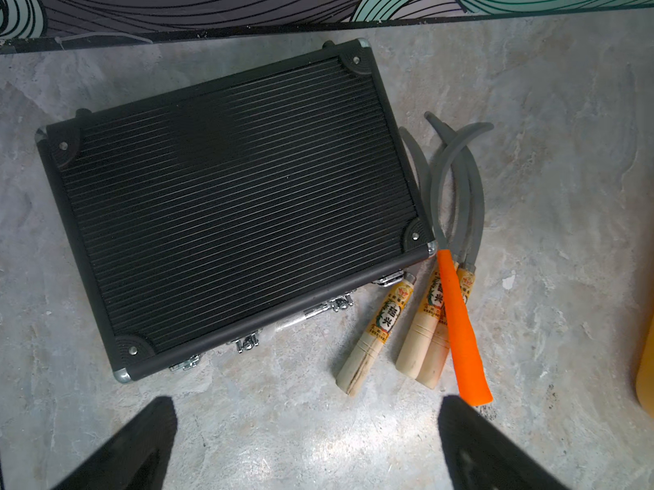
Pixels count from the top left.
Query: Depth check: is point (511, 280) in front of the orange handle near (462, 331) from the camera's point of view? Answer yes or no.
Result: No
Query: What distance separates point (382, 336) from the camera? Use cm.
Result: 29.1cm
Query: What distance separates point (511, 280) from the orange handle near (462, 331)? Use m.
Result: 0.115m
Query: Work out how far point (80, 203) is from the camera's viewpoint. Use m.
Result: 0.203m
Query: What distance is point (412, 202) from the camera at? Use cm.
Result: 26.2cm
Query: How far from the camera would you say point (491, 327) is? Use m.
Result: 0.344m
